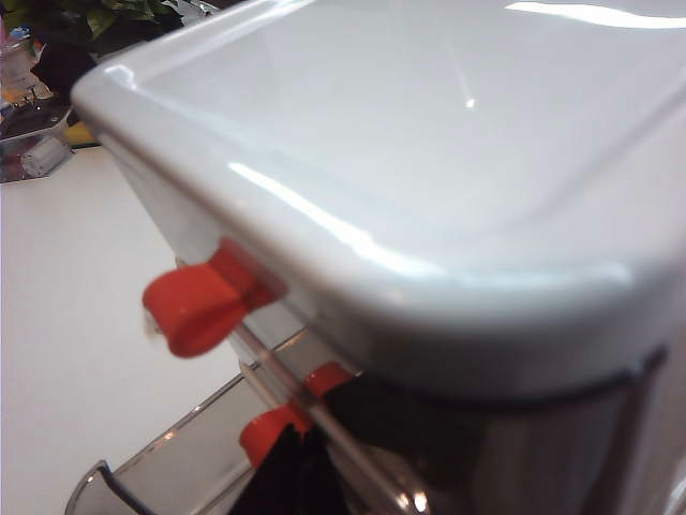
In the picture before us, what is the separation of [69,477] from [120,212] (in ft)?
1.22

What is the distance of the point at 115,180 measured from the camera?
0.71 m

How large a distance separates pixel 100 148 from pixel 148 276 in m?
0.44

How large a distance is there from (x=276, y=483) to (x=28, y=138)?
960 millimetres

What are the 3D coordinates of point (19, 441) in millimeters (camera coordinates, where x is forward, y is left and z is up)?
(373, 252, -142)

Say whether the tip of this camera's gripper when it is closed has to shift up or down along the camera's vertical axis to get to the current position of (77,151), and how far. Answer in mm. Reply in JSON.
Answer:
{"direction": "up", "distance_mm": 216}

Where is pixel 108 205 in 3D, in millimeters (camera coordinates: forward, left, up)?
(652, 320, 67)

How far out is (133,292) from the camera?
19.12 inches

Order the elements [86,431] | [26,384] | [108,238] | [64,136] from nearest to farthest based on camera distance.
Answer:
[86,431]
[26,384]
[108,238]
[64,136]

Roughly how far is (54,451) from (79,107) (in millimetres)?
347

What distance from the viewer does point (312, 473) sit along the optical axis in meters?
0.08

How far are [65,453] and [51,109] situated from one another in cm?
77.2

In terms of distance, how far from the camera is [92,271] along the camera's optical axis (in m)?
0.54

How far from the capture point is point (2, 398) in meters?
0.41

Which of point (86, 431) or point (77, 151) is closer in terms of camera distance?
point (86, 431)

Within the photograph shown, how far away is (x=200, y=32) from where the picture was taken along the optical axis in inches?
4.91

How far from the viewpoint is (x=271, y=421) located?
0.12 meters

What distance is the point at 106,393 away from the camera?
1.281 ft

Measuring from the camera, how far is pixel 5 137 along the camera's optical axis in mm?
852

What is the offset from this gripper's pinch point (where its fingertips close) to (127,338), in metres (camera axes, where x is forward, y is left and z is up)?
(0.339, 0.188, -0.036)

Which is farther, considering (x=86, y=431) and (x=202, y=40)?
(x=86, y=431)

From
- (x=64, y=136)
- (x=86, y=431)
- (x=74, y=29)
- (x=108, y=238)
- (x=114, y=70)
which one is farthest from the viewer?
(x=64, y=136)

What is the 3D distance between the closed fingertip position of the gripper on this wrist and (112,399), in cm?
34.5

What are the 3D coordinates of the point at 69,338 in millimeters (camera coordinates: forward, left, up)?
(455, 260, -77)

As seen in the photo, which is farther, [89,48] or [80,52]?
[80,52]

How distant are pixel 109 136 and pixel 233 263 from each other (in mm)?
37
